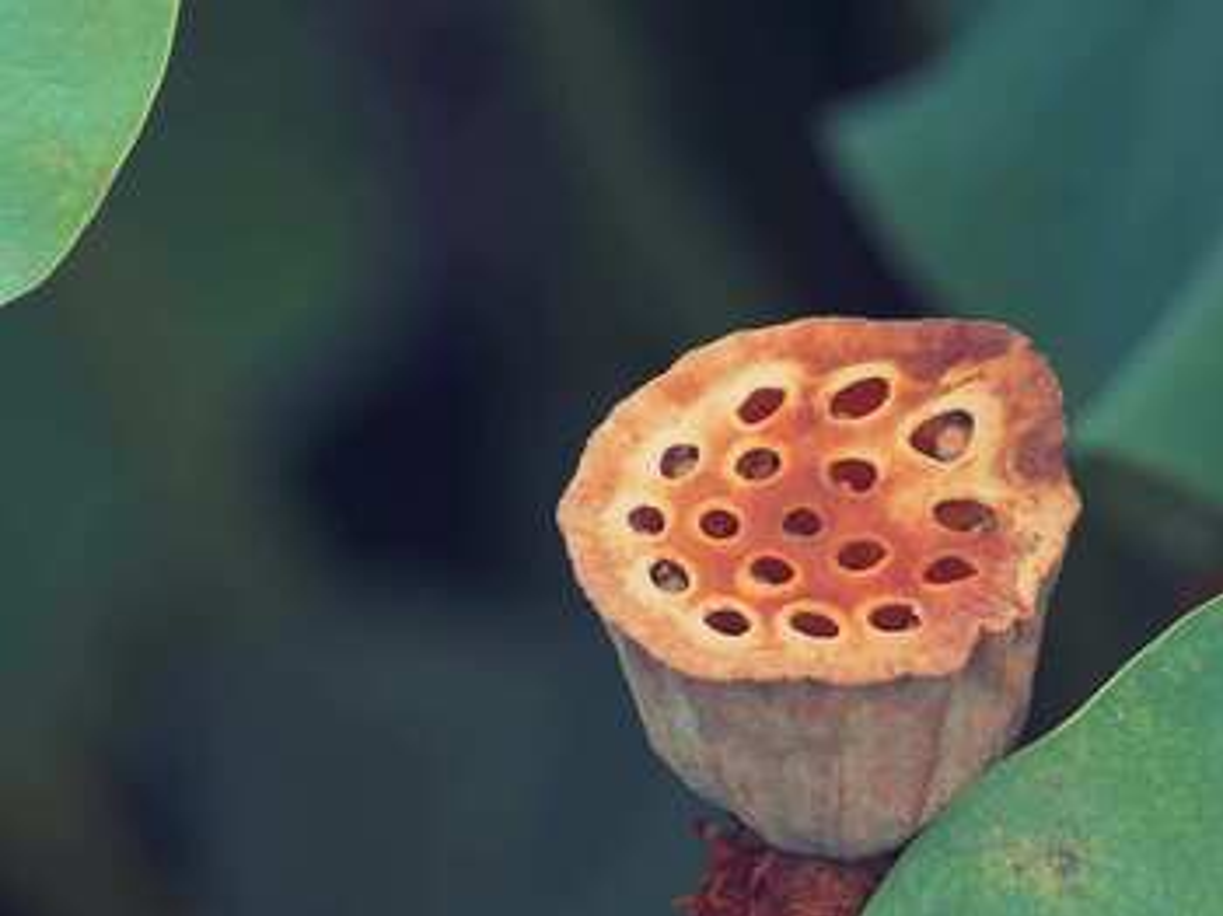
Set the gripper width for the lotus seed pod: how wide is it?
9 centimeters.
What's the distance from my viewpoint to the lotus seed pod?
81 centimeters.
